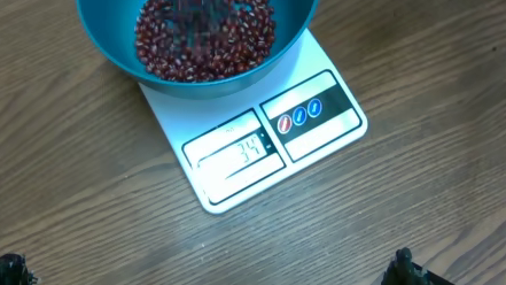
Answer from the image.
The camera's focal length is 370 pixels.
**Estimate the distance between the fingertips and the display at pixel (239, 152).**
approx 20.9 cm

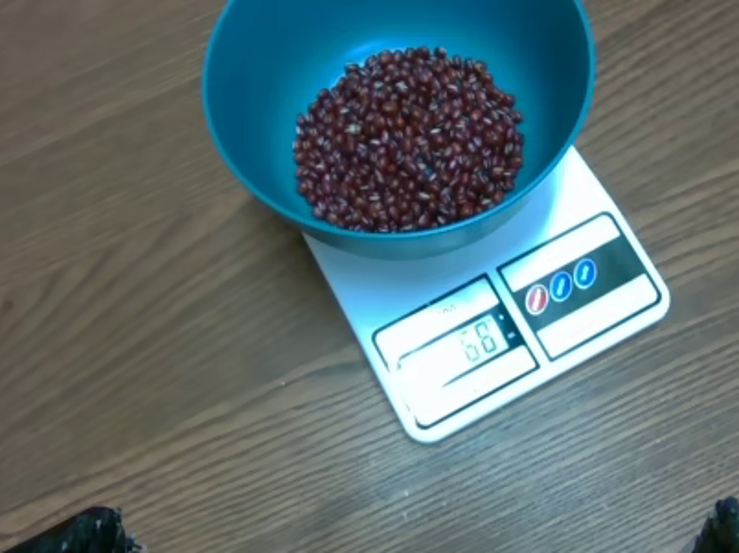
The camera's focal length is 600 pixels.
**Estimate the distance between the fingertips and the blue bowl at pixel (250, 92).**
approx 25.2 cm

